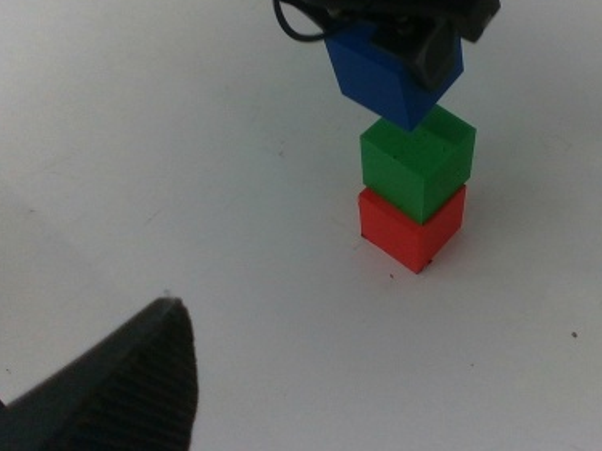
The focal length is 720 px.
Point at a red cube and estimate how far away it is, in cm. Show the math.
Location: (411, 241)
Endpoints: (361, 231), (457, 228)
Size in pixels = √((457 - 361)² + (231 - 228)²) = 96 px
True size ≈ 6.4 cm
Depth = focal length × true size / size in pixels = 720 × 6.4 / 96 = 48.0 cm
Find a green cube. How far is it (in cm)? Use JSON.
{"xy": [418, 162], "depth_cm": 40.2}
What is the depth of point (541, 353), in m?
0.444
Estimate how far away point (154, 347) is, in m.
0.099
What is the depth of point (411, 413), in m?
0.423
